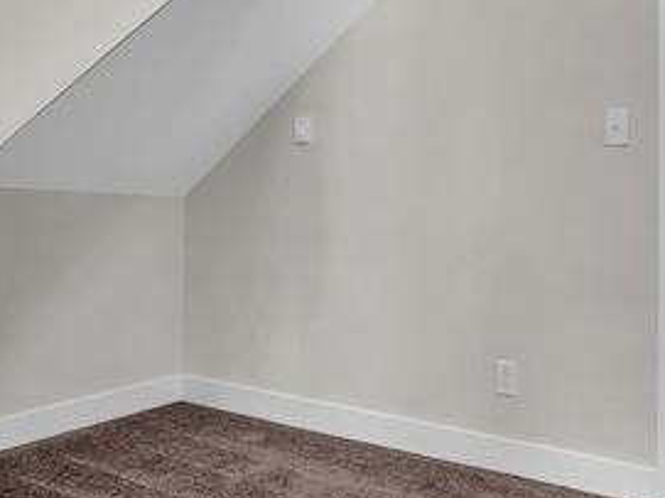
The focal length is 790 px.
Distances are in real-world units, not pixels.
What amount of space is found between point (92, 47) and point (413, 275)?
5.65 feet

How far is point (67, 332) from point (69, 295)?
153 millimetres

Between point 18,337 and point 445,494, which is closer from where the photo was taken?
point 445,494

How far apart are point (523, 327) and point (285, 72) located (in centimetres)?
143

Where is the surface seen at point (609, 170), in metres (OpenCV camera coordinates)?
(0.93, -0.27, 2.63)

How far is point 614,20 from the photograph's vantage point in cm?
258

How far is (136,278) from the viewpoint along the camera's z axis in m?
3.65

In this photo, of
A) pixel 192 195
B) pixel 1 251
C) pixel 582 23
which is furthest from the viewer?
pixel 192 195

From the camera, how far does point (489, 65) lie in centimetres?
286

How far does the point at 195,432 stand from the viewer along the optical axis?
11.1 ft

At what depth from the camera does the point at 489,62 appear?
2863mm

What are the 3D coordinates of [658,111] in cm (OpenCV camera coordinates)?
(105, -44, 250)

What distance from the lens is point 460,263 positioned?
3.00m

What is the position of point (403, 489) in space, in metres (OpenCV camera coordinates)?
(0.24, 0.81, 2.76)

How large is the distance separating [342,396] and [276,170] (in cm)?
101

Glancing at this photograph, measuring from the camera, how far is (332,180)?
10.9ft

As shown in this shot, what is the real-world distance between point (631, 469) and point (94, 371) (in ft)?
7.19

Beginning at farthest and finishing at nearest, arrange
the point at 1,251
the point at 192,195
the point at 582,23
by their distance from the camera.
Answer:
the point at 192,195 → the point at 1,251 → the point at 582,23

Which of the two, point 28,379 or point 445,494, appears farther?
point 28,379

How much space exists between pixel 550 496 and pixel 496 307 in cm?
66

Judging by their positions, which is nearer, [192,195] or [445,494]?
[445,494]

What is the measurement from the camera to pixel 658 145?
2.51 metres

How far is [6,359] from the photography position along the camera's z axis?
317 cm
